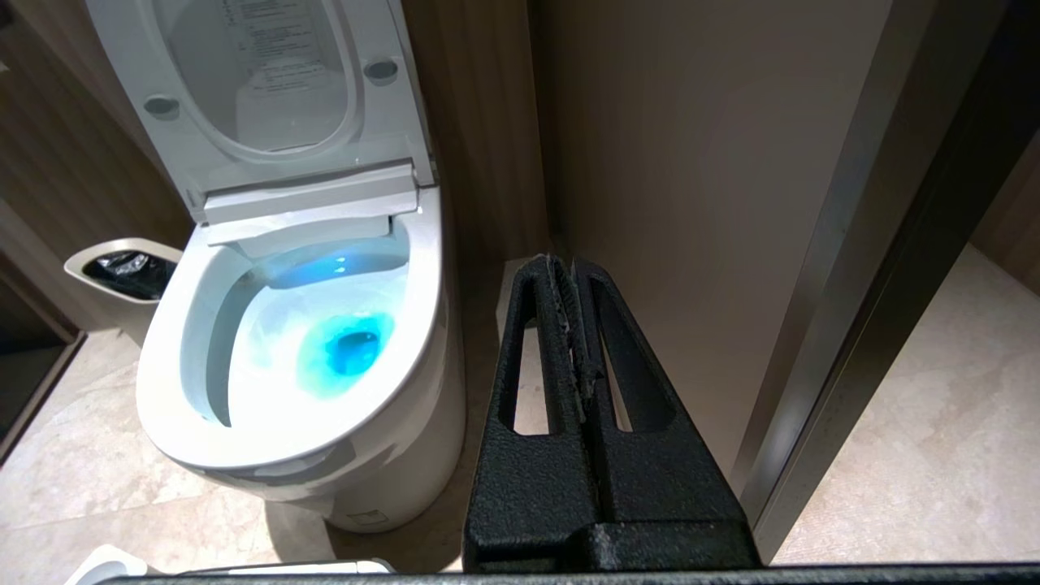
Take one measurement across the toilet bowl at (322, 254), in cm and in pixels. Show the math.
True size ≈ 38.2 cm
Edge pixels: (174, 273), (442, 240)
Size in the image = sqrt((442 - 174)^2 + (273 - 240)^2) = 270 px
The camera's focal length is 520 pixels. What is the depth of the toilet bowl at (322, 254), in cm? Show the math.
Depth = focal length * true size / size in the image = 520 * 38.2 / 270 = 73.6 cm
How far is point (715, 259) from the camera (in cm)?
31.9
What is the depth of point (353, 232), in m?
0.795
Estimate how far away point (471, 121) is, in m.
1.064
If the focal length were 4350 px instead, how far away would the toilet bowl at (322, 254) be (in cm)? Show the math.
Depth = focal length * true size / size in the image = 4350 * 38.2 / 270 = 615.4 cm
